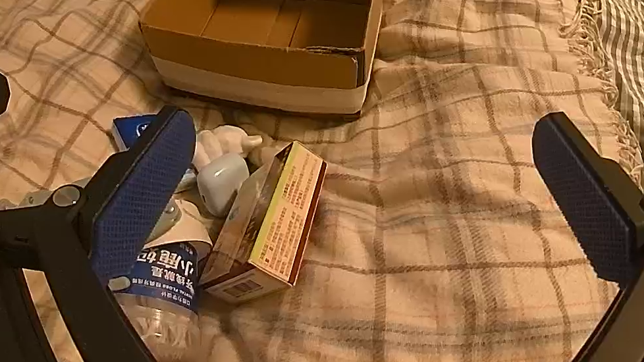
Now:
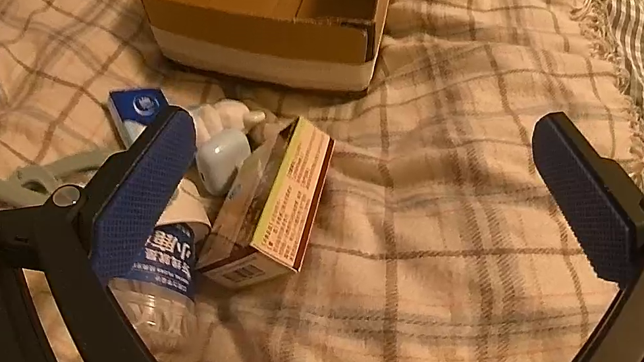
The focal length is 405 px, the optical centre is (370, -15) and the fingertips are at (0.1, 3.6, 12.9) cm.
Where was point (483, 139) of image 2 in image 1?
[469, 159]
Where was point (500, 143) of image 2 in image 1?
[485, 162]
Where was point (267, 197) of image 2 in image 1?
[264, 217]
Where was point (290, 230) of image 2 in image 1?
[285, 247]
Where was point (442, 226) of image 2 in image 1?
[428, 242]
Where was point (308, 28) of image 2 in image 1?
[300, 56]
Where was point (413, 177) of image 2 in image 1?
[402, 197]
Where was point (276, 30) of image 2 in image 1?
[271, 58]
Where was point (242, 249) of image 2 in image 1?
[241, 266]
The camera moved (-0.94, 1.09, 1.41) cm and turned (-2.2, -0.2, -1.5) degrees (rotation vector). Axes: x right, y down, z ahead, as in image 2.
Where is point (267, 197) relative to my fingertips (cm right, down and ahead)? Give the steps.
In image 1: (264, 217)
Lens distortion: too large to triangulate
Depth by eye ≈ 19.6 cm
Right of the camera ≈ -5.6 cm
Down from the camera ≈ 11.6 cm
From the fingertips = (right, down, depth) - fingertips = (-5.6, 11.6, 19.6) - (0.1, 3.6, 12.9) = (-5.7, 8.0, 6.7) cm
Between the fingers? no
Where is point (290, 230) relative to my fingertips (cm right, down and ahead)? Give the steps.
In image 1: (285, 247)
Lens distortion: too large to triangulate
Depth by eye ≈ 19.0 cm
Right of the camera ≈ -4.4 cm
Down from the camera ≈ 13.4 cm
From the fingertips = (right, down, depth) - fingertips = (-4.4, 13.4, 19.0) - (0.1, 3.6, 12.9) = (-4.5, 9.8, 6.1) cm
Between the fingers? no
